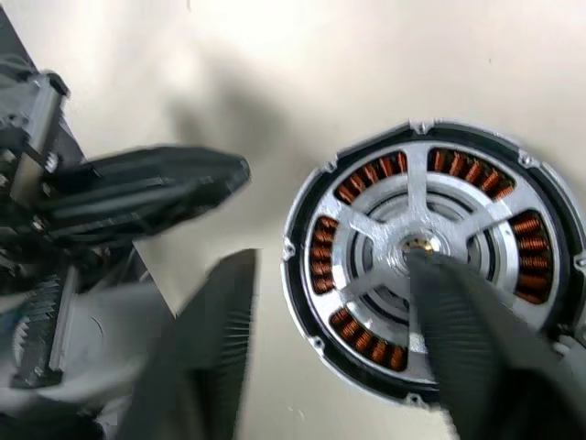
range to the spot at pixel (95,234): 14 cm
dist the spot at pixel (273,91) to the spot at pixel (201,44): 7 cm
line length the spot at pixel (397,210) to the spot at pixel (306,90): 10 cm
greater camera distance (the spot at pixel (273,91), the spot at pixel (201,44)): The spot at pixel (201,44)
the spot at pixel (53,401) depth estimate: 26 cm
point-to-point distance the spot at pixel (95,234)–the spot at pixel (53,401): 20 cm
